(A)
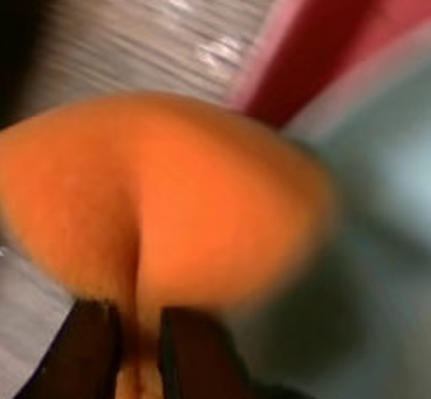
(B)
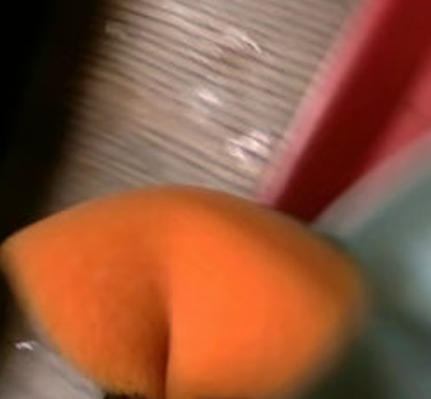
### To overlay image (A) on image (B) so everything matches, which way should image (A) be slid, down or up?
down

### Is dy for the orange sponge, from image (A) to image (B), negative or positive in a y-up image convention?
negative

